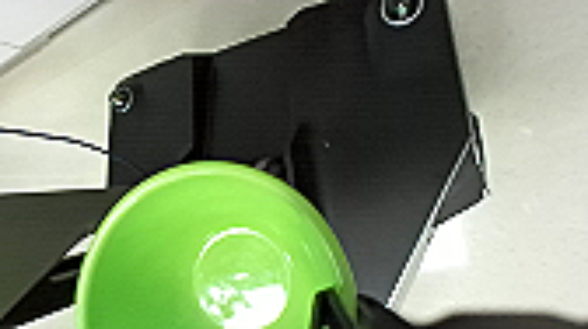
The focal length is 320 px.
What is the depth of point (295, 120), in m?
0.465
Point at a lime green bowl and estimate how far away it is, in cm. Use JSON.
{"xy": [215, 257], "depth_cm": 17.7}
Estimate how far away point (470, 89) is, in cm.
63.7
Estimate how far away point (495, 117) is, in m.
0.623
